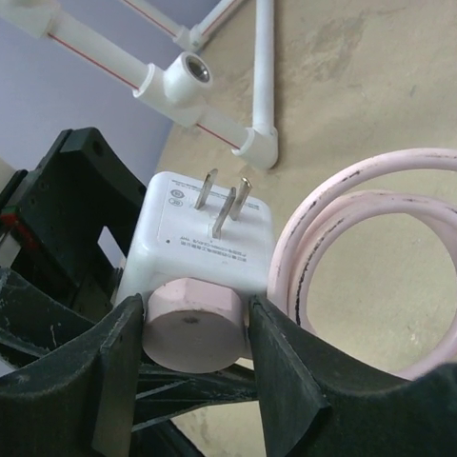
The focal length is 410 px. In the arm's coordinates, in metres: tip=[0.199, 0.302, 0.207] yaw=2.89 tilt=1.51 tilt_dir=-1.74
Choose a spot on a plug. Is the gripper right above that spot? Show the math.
Plug: at (202, 242)
Going straight down, the gripper lands at: (197, 307)
Gap right in the image ~ 0.009 m
Gap up in the image ~ 0.021 m
Image right, in the arm's axes = (cos(yaw), sin(yaw)) = (cos(2.89), sin(2.89)) = (-0.969, 0.249)
Image up, in the arm's axes = (-sin(yaw), cos(yaw)) = (-0.249, -0.969)
Move = gap right * image right + gap up * image up = 0.009 * (-0.969, 0.249) + 0.021 * (-0.249, -0.969) = (-0.014, -0.018) m
Target = tip + move = (0.199, 0.302) + (-0.014, -0.018) = (0.185, 0.284) m
Distance to move = sqrt((-0.014)**2 + (-0.018)**2) = 0.023 m
Lined up (within 0.02 m)? 0.023 >= 0.02, so no
